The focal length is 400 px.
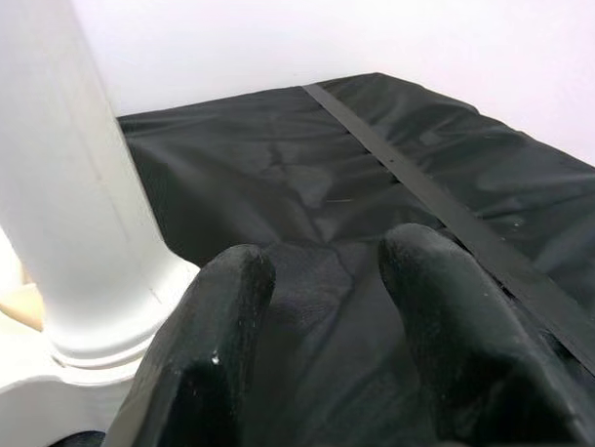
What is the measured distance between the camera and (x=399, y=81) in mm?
470

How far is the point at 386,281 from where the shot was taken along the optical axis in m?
0.099

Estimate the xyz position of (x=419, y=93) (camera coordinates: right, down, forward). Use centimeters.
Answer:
(13.8, -14.7, 44.4)

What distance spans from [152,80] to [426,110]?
300 mm

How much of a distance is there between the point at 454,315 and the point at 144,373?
0.050 m

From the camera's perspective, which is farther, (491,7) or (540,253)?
(491,7)

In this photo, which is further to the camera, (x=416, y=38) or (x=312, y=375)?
(x=416, y=38)

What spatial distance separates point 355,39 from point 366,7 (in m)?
0.034

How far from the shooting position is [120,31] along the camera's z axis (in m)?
0.408

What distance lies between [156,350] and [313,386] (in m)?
0.113

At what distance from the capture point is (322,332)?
0.187 m

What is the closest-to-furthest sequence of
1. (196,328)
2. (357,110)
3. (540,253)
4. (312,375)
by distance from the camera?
1. (196,328)
2. (312,375)
3. (540,253)
4. (357,110)

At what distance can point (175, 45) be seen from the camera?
1.387ft

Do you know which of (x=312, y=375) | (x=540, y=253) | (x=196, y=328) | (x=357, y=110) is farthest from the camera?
(x=357, y=110)

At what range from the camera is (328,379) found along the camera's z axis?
164 millimetres

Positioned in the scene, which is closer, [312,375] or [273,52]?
[312,375]

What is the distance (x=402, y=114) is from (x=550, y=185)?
0.170 m

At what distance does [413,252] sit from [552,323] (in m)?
0.148

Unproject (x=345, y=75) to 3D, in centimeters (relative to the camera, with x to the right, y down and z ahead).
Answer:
(5.8, -17.8, 47.1)

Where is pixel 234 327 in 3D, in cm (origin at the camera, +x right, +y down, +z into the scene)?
(-1.0, 1.7, 6.5)

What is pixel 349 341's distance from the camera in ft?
0.596

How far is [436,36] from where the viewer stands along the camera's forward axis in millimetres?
458

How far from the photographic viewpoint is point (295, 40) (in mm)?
439
